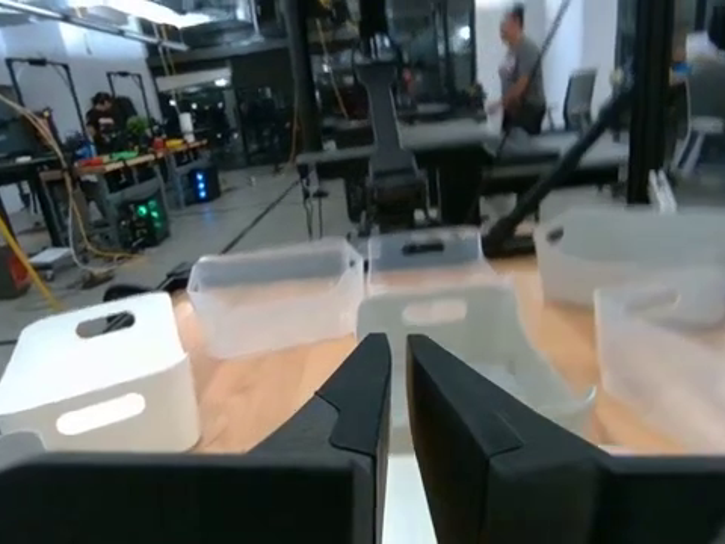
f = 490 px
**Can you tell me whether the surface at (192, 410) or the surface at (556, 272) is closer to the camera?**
the surface at (192, 410)

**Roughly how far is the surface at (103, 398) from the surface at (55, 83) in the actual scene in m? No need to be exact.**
4.9 m

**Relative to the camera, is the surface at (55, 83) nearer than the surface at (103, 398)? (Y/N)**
N

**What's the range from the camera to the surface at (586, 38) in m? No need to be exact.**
3.6 m

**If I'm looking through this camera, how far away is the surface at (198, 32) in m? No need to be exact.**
4.6 m

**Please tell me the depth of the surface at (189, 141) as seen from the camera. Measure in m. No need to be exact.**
4.9 m

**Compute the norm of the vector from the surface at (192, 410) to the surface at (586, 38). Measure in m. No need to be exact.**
4.1 m

